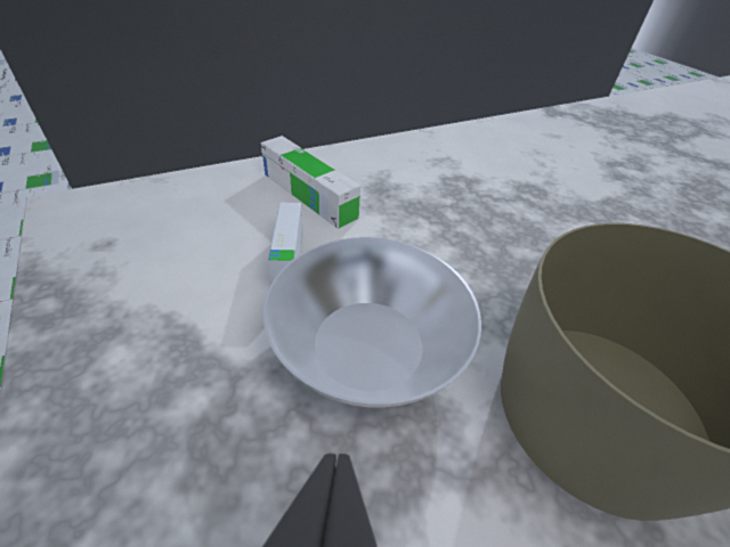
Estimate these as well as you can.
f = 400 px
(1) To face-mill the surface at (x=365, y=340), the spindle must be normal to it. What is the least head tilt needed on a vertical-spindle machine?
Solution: 0 deg
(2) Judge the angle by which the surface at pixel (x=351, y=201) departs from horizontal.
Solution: 90 deg
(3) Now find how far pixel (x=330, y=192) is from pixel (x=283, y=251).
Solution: 0.08 metres
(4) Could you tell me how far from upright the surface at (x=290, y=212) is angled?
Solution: 90 deg
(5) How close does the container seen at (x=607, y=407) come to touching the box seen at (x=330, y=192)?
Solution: 0.17 metres
